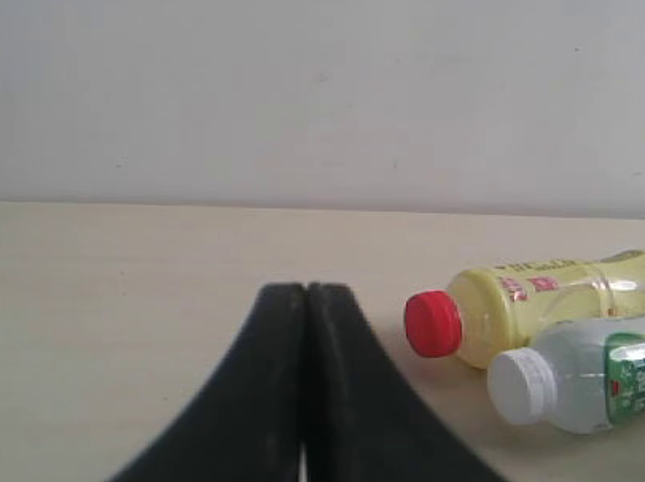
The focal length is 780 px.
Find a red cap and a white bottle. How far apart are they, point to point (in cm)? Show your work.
Red cap: at (432, 323), depth ≈ 49.1 cm
White bottle: at (588, 376), depth ≈ 43.6 cm
Offset in the image plane ≈ 7.8 cm
Depth offset = 49.1 - 43.6 = 5.5 cm
Distance = sqrt(offset in the image plane^2 + depth offset^2) = sqrt(7.8^2 + 5.5^2) = 9.5 cm
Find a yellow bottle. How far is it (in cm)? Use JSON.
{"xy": [492, 307], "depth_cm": 48.9}
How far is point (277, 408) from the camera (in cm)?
8.2
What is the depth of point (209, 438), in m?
0.076
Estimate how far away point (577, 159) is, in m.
0.766
